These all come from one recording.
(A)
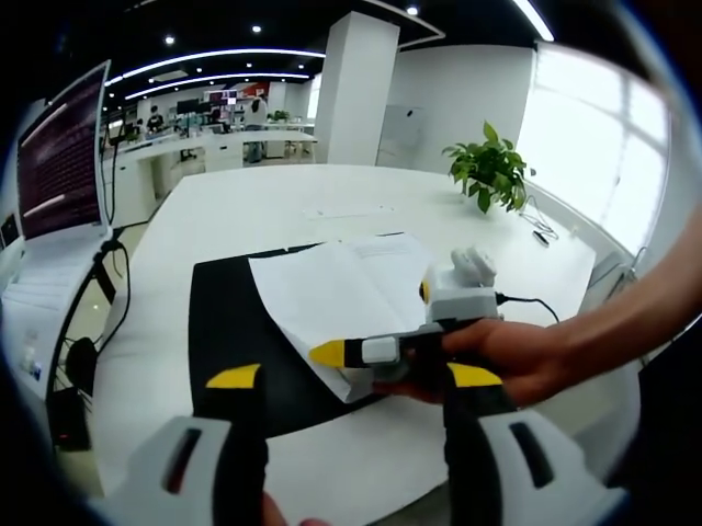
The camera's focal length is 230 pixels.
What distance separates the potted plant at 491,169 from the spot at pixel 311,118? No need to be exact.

approx. 6.7 m

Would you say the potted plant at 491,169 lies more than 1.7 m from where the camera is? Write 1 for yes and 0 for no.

0

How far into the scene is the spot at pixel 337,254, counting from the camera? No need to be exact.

approx. 0.4 m

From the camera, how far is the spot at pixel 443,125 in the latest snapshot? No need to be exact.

approx. 2.5 m

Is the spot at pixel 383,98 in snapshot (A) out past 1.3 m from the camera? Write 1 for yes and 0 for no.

1

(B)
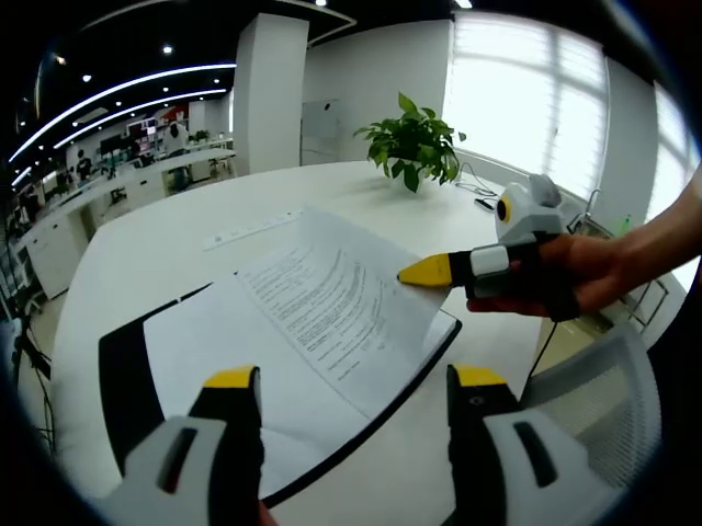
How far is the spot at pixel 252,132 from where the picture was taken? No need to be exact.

approx. 2.2 m

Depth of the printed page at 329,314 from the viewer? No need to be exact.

approx. 0.3 m

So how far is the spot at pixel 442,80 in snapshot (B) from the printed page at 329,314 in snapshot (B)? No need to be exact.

approx. 2.7 m

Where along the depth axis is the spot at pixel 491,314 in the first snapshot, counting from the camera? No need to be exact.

approx. 0.2 m

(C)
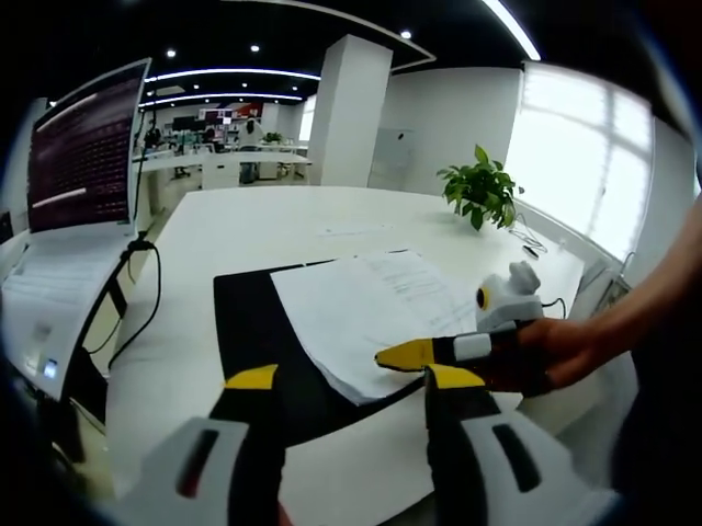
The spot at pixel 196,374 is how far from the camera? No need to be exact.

approx. 0.2 m

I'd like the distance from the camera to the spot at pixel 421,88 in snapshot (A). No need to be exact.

approx. 2.5 m

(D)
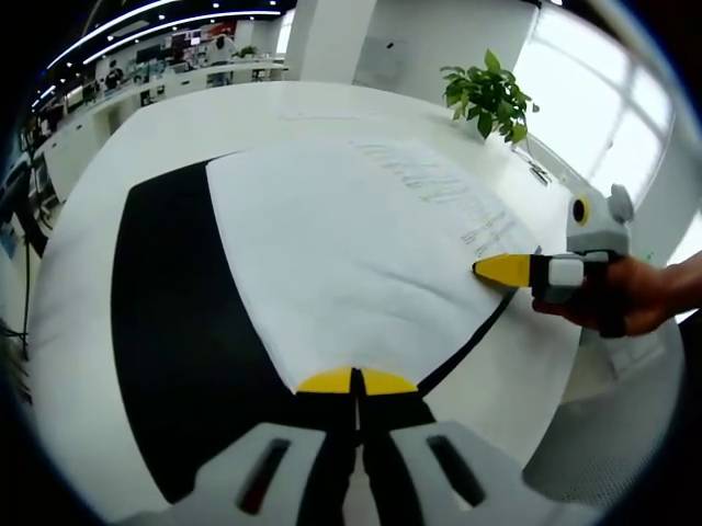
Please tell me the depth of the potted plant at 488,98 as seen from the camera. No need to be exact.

approx. 0.6 m

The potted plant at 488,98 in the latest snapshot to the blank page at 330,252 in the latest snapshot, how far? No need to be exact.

approx. 0.8 m

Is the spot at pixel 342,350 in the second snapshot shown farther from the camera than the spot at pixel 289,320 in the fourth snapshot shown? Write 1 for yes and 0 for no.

1

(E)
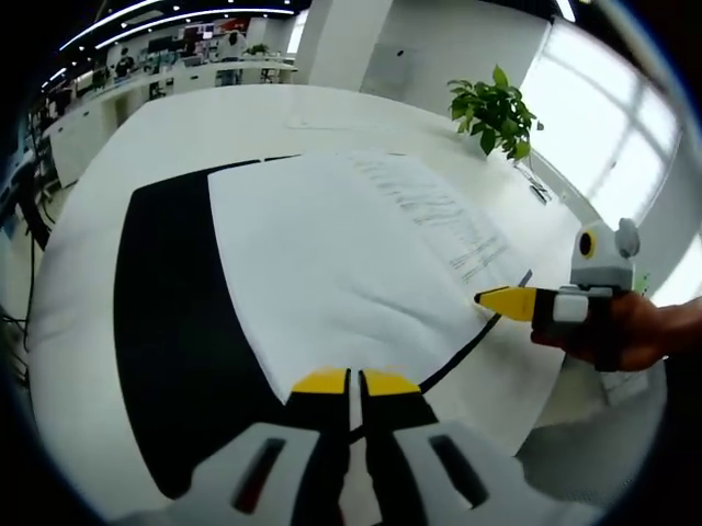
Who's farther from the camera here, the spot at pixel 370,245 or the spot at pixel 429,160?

the spot at pixel 429,160

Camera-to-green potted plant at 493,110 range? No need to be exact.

approx. 0.6 m

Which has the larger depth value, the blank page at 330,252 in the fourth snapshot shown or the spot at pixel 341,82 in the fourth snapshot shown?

the spot at pixel 341,82 in the fourth snapshot shown

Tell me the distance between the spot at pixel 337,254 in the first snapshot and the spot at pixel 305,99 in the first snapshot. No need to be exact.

approx. 7.8 m

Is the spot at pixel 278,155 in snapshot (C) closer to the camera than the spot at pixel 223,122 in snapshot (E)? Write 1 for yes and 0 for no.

0

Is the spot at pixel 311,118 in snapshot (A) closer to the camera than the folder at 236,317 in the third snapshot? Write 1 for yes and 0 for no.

0

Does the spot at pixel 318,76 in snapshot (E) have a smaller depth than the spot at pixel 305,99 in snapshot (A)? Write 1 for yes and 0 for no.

1

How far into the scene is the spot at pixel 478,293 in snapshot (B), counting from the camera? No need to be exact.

approx. 0.2 m

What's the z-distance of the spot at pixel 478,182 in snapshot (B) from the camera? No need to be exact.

approx. 1.4 m

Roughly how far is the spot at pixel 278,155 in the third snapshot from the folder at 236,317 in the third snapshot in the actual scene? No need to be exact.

approx. 2.8 m

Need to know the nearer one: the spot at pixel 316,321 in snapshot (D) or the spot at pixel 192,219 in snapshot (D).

the spot at pixel 316,321 in snapshot (D)

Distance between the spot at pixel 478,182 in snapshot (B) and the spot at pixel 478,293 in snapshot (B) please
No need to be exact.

approx. 1.5 m

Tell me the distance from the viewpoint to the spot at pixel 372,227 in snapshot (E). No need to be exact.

approx. 0.2 m

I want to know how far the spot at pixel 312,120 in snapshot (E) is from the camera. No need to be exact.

approx. 0.4 m

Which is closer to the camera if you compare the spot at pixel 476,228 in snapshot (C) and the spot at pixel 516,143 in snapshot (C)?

the spot at pixel 476,228 in snapshot (C)

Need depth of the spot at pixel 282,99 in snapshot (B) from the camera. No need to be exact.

approx. 2.2 m

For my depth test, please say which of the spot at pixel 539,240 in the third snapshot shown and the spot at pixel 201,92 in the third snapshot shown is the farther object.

the spot at pixel 201,92 in the third snapshot shown

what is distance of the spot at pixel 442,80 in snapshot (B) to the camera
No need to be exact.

approx. 1.7 m

